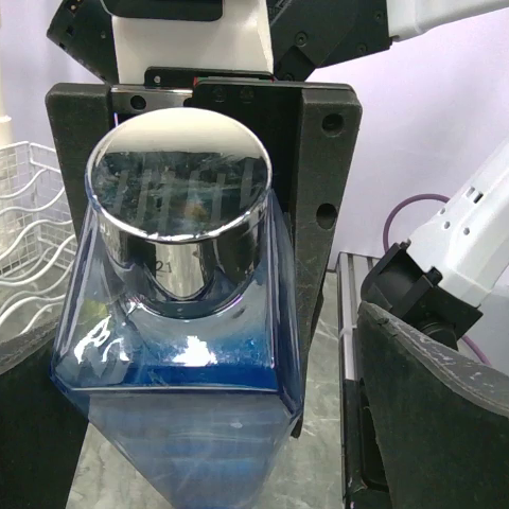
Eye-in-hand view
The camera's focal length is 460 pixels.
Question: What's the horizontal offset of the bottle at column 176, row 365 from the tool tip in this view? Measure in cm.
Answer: Left: 0.8 cm.

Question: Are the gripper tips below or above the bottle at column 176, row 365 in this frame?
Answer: Above.

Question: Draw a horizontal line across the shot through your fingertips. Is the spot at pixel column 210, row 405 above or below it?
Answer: Below.

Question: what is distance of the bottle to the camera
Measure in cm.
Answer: Roughly 9.0 cm.

